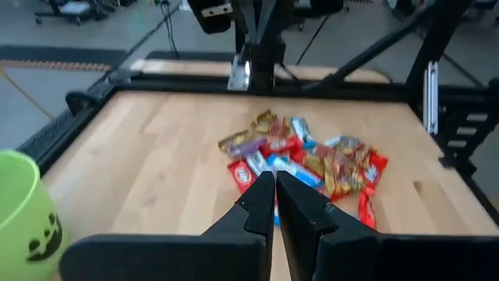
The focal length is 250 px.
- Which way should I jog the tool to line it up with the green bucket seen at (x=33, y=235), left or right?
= left
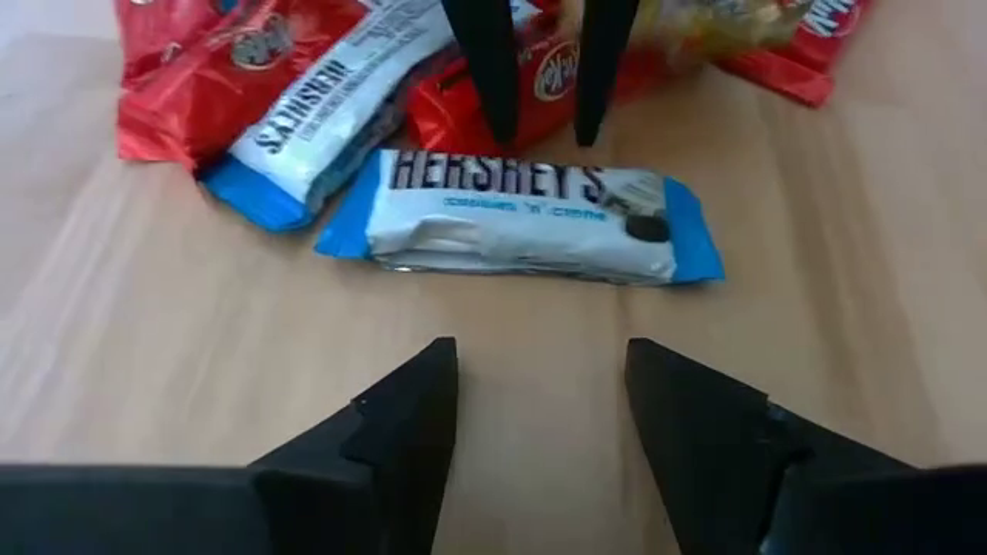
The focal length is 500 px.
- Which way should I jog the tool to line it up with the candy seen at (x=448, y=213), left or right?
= left
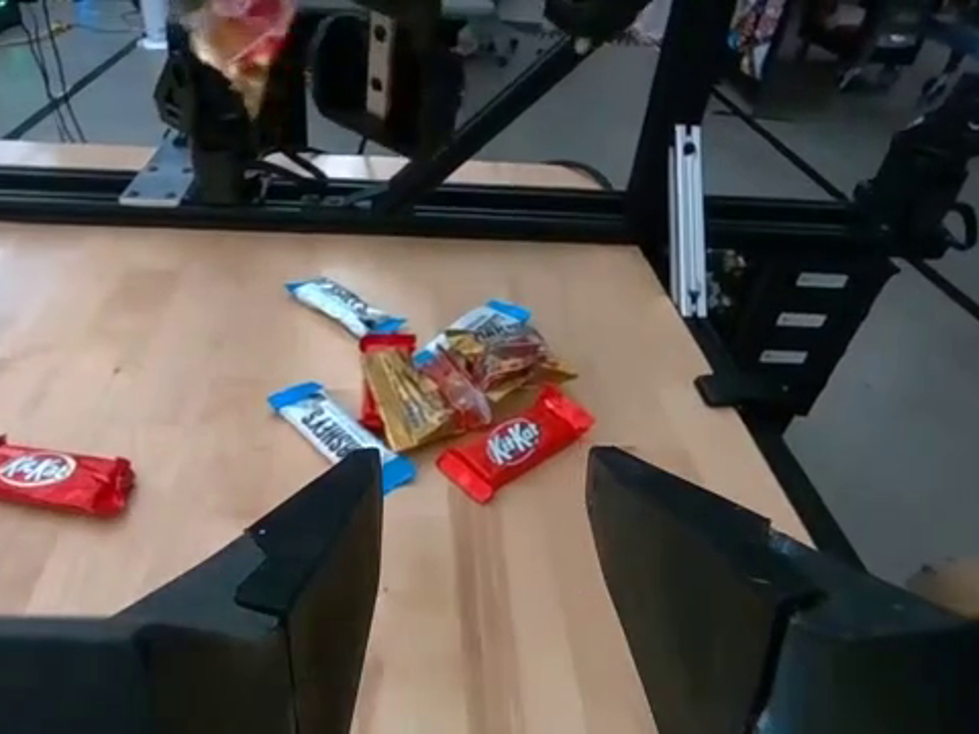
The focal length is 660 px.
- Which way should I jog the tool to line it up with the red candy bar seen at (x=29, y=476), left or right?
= left
